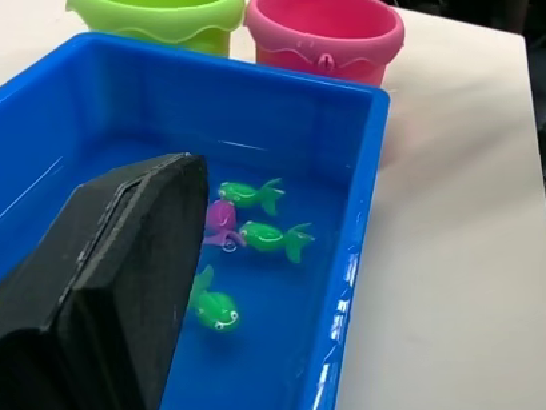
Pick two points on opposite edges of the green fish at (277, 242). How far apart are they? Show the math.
True size ~ 3.3 cm
Endpoints: (246, 241), (307, 243)
Apparent size = sqrt((307 - 246)**2 + (243 - 241)**2) = 61 px
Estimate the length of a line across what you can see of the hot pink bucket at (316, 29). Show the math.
True size ~ 11.0 cm
Endpoints: (245, 16), (403, 45)
Apparent size = sqrt((403 - 245)**2 + (45 - 16)**2) = 161 px
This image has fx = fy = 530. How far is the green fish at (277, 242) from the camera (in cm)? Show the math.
Distance = focal length * true size / apparent size = 530 * 3.3 / 61 = 28.7 cm
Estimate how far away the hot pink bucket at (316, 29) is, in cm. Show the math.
Distance = focal length * true size / apparent size = 530 * 11.0 / 161 = 36.2 cm
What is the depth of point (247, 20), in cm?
36.4
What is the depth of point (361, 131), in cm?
31.4
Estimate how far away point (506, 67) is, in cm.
56.7
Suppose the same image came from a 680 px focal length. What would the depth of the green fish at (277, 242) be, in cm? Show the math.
Distance = focal length * true size / apparent size = 680 * 3.3 / 61 = 36.8 cm
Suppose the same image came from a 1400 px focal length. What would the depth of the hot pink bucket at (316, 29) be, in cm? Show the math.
Distance = focal length * true size / apparent size = 1400 * 11.0 / 161 = 95.7 cm
